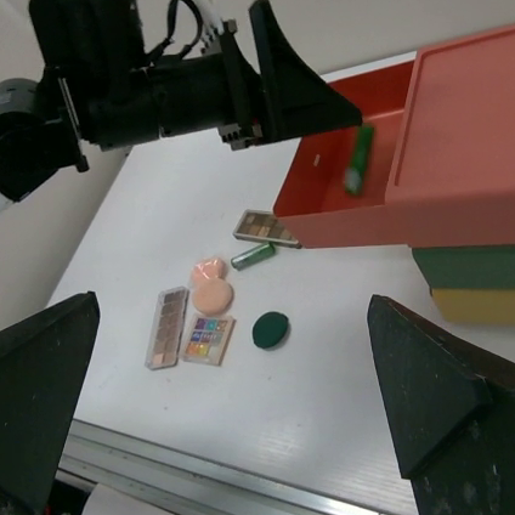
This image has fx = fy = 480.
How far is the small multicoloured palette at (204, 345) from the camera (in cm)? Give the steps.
Physical span ≈ 6.7 cm
Edges: (199, 362), (214, 317)
Span in pixels = √((214 − 199)² + (362 − 317)²) = 47 px
Distance from the camera = focal length × physical span / span in pixels = 480 × 6.7 / 47 = 68.4 cm
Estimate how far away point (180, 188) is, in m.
0.936
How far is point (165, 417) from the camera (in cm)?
64.1
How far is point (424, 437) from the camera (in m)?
0.101
